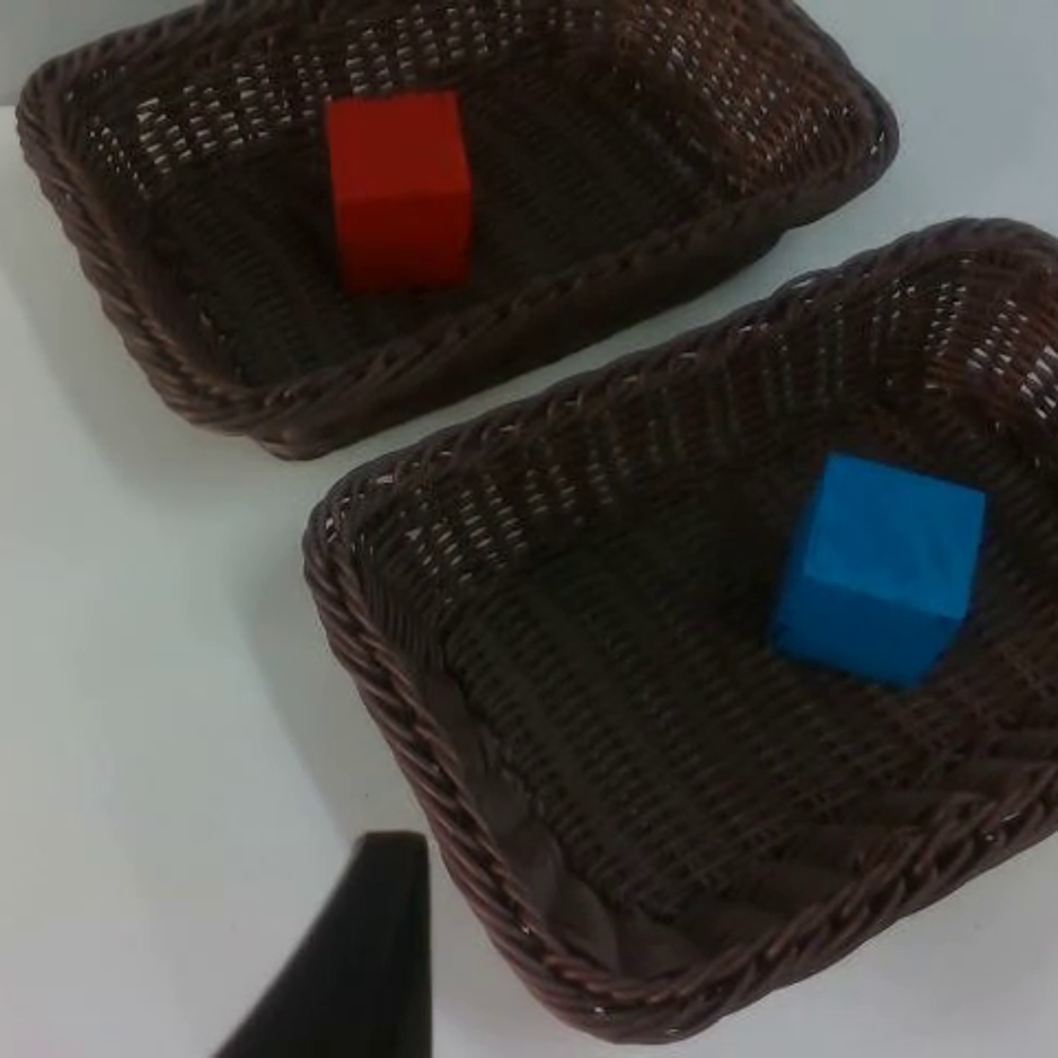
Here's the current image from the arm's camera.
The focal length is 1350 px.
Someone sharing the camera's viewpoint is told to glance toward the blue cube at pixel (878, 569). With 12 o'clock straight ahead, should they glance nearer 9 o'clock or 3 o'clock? 3 o'clock.
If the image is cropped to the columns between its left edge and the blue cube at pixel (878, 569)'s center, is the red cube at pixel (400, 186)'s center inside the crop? Yes.
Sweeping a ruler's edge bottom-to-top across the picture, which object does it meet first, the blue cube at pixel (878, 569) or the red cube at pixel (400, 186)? The blue cube.
